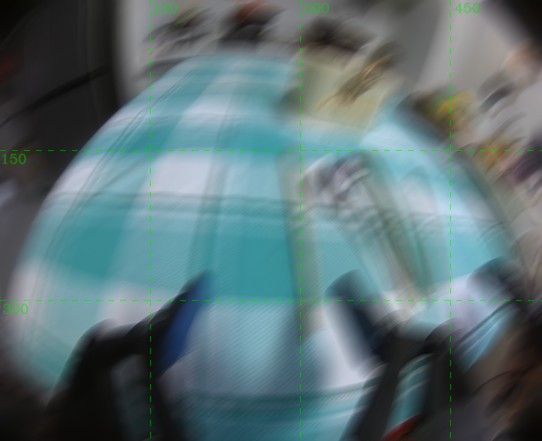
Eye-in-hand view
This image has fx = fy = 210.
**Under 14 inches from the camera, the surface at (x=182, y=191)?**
yes

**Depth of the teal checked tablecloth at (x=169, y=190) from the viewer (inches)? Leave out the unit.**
8

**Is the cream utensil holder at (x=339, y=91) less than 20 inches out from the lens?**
yes

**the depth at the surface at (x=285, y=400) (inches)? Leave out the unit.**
4

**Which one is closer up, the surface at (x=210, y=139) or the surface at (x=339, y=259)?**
surface at (x=339, y=259)

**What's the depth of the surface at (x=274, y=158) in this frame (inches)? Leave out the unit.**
10

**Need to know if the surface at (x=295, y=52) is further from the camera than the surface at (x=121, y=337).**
yes

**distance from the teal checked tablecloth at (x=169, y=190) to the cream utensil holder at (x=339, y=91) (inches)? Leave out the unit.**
12

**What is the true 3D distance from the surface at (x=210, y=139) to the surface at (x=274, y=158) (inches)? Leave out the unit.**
4

